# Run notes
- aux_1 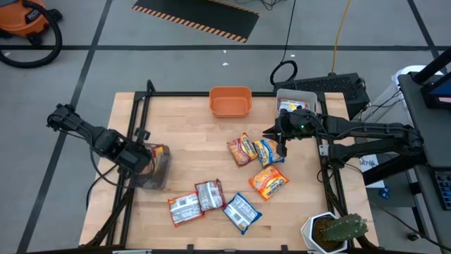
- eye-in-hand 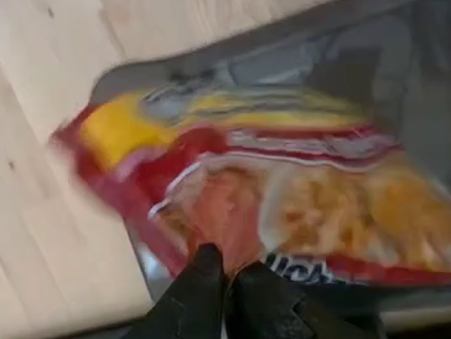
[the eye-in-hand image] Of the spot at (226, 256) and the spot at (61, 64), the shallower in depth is the spot at (226, 256).
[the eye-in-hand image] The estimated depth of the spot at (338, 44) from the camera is 233 mm.
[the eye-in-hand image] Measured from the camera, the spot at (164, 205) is 124 mm away.
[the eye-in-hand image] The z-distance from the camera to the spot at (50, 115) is 282 mm.
